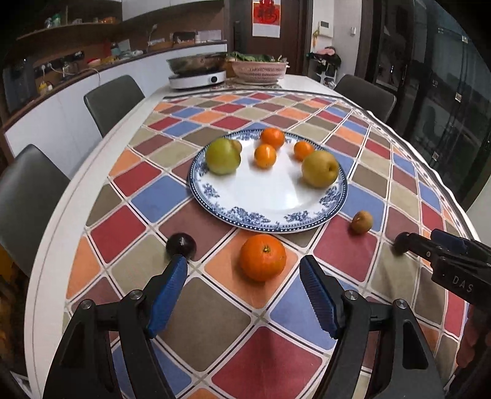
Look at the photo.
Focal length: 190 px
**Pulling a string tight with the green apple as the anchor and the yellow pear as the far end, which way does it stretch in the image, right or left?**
right

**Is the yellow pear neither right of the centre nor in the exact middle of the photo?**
no

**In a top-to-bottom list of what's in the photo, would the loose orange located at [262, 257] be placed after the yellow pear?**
yes

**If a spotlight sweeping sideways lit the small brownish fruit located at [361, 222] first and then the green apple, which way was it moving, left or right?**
left

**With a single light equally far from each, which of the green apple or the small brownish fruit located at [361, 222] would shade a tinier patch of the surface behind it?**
the small brownish fruit

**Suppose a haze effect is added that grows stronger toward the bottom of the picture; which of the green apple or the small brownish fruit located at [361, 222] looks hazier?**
the small brownish fruit

